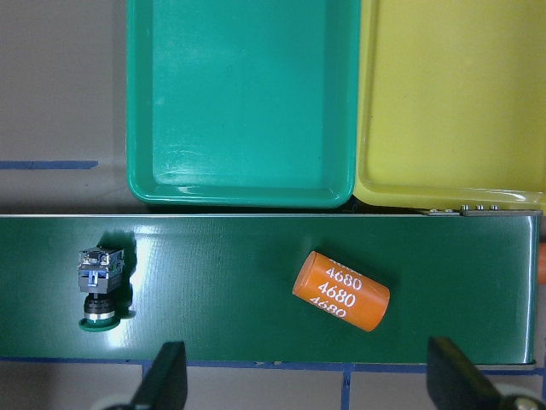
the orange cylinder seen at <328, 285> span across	4.6 cm.
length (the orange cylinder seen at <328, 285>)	8.6 cm.
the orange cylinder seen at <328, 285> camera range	36.8 cm.
